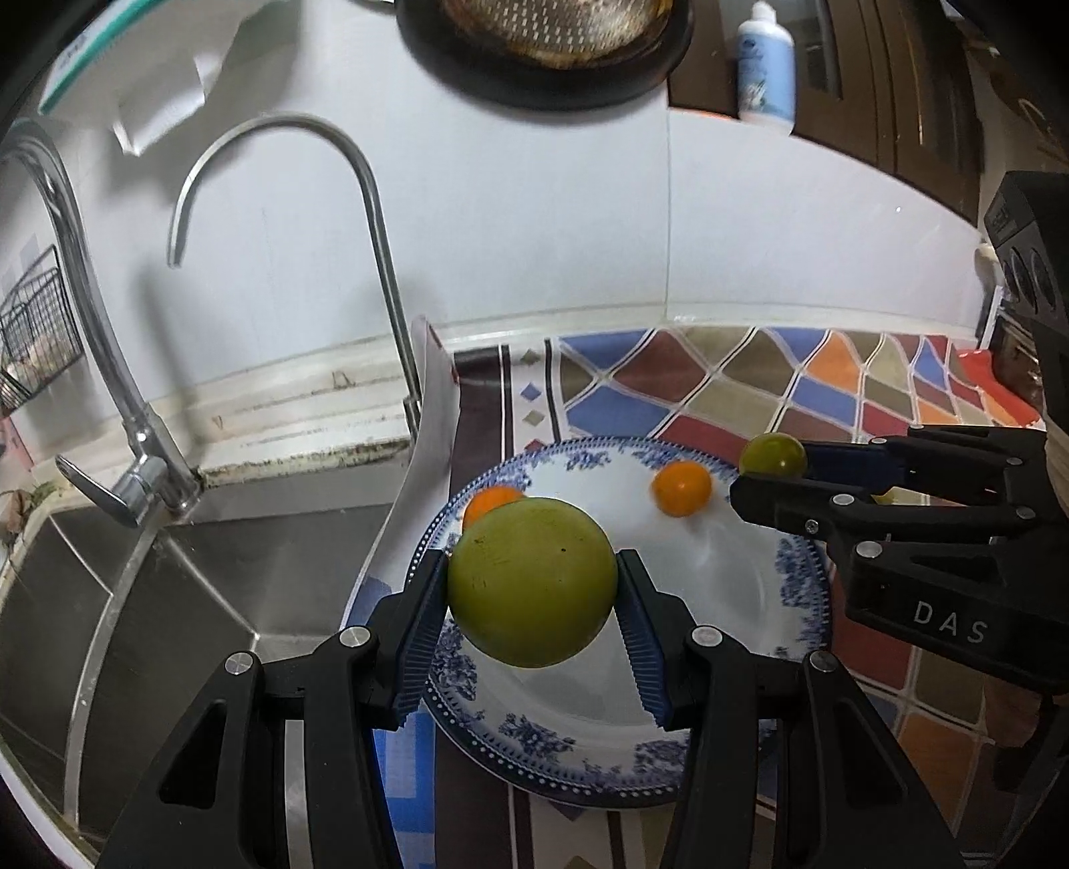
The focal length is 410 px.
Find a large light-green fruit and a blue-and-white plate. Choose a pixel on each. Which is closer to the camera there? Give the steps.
Large light-green fruit: at (532, 574), depth: about 9.1 cm
Blue-and-white plate: at (569, 731), depth: about 13.8 cm
Depths: 9.1 < 13.8
Closer: large light-green fruit
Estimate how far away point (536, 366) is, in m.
0.346
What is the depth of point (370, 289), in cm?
31.2
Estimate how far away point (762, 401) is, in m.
0.324
